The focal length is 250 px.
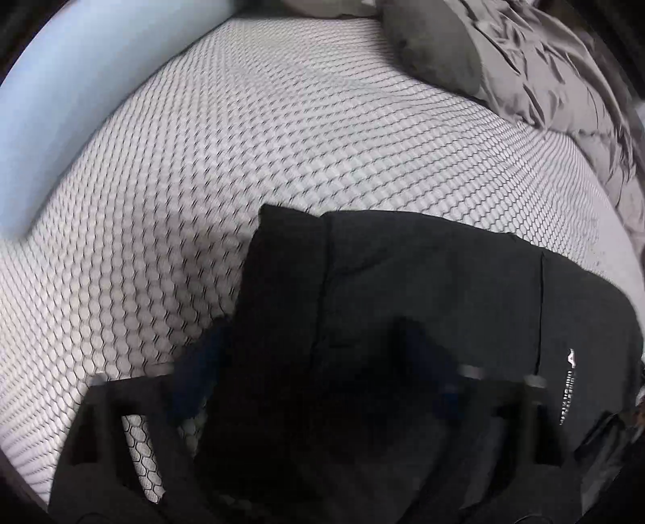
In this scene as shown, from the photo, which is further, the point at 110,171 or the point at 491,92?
the point at 491,92

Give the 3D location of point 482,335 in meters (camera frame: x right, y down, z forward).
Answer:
(0.098, 0.047, 0.115)

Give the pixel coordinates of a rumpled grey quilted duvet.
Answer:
[544,68]

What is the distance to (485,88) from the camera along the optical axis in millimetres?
242

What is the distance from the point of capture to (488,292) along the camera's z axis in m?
0.129

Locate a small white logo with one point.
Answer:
(568, 387)

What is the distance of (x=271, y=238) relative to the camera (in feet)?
0.419

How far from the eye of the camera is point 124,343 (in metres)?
0.110

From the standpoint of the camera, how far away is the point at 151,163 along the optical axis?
15.0cm

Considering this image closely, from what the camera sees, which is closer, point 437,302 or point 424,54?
point 437,302

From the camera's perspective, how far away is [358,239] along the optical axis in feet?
0.444

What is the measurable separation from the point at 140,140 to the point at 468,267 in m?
0.266

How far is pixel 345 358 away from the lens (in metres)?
0.101

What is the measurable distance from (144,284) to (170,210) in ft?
0.164

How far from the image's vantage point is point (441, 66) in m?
0.240

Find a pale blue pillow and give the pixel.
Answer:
[60, 100]

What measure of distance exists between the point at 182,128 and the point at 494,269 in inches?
10.19

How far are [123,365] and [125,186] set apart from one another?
126 mm

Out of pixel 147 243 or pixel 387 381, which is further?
pixel 147 243

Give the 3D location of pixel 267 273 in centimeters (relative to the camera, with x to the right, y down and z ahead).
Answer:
(-2.2, 0.9, 11.7)
